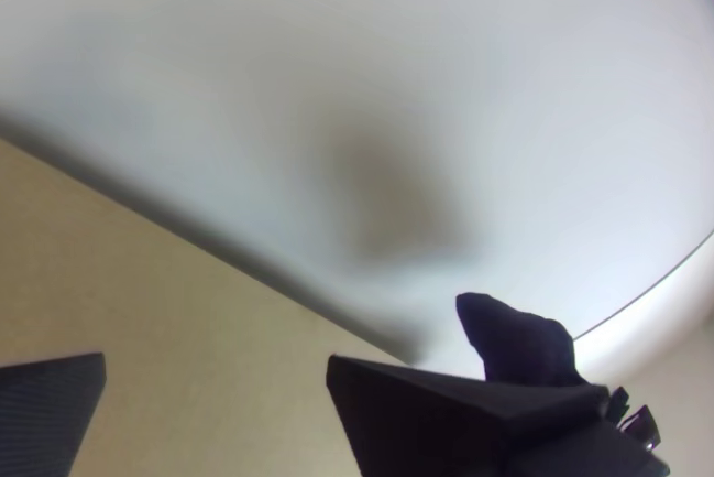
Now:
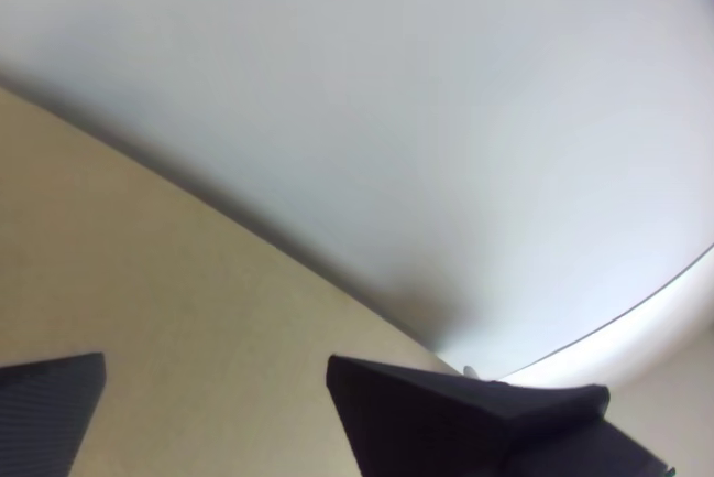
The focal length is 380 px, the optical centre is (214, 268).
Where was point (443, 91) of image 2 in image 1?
[409, 109]
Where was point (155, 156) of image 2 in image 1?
[126, 184]
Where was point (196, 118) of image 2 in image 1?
[163, 146]
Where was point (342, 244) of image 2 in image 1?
[315, 263]
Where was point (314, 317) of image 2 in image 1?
[281, 339]
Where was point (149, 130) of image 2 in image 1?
[118, 159]
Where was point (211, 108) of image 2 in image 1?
[177, 136]
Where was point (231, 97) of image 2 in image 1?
[195, 125]
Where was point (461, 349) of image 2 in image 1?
[444, 360]
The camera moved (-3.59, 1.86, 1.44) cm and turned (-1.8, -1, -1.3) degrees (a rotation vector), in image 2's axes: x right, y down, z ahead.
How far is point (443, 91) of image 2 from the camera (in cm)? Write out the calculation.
In image 1: (409, 109)
Lens distortion: too large to triangulate
Depth by eye ≈ 40.5 cm
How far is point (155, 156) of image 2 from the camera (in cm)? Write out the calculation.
In image 1: (126, 184)
Lens distortion: small
Without the rotation = (126, 184) rotated by (1.8, 1, 1.3) degrees = (134, 170)
Disparity in x = 134 − 155 = -21 px
Pixels from centre = 134 − 214 = -80 px
Depth = (focal length × move right − pixels from centre × move ahead) / disparity = (380 × (-3.59) − (-80) × 1.44) / (-21) = (-1364.2 − (-115.2)) / (-21) = -1249 / (-21) = 59.5 cm
